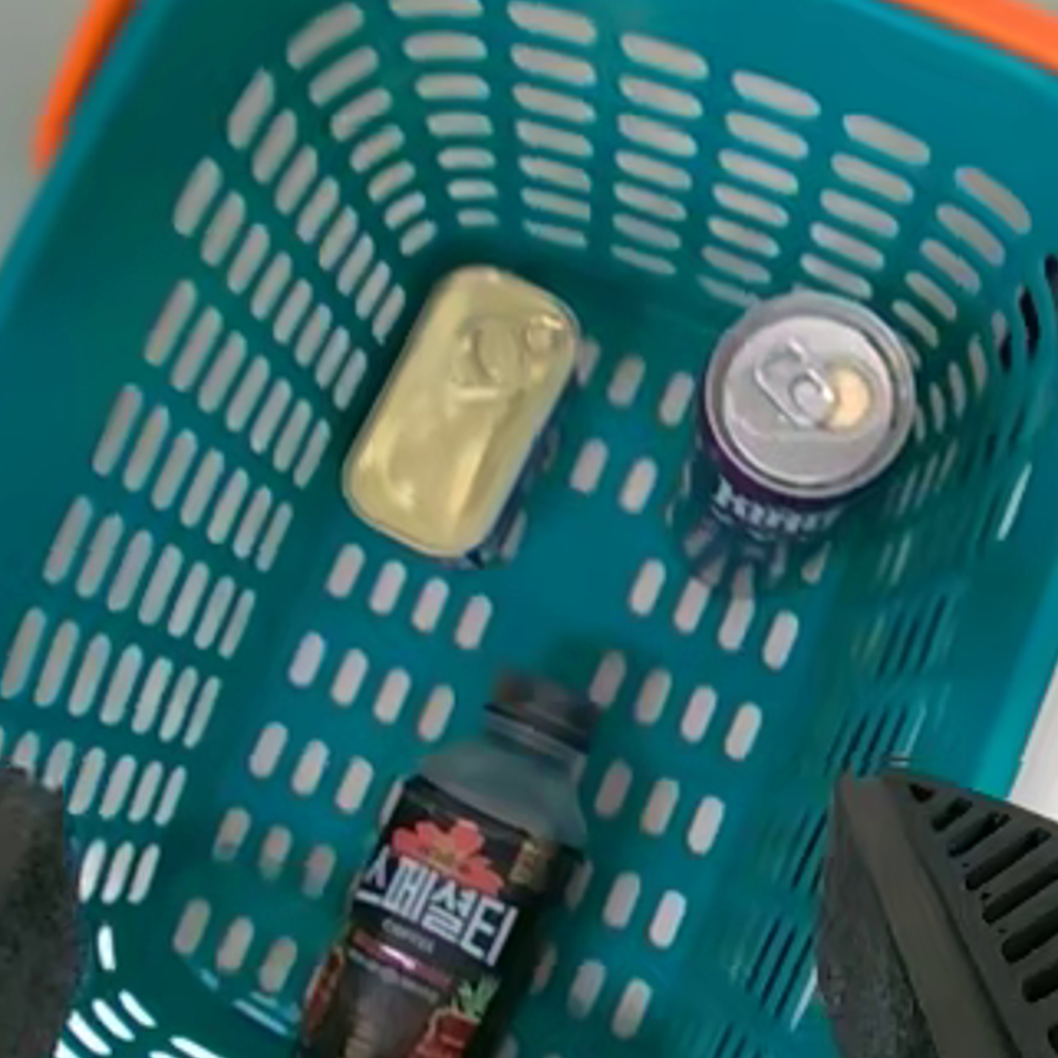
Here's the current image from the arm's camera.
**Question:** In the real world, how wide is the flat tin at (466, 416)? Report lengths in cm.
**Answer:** 5.8 cm

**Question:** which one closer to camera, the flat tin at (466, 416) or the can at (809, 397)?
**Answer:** The can

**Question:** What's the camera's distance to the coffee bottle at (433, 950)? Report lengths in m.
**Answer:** 0.409 m

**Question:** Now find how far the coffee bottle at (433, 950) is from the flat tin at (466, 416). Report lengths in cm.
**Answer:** 18.2 cm

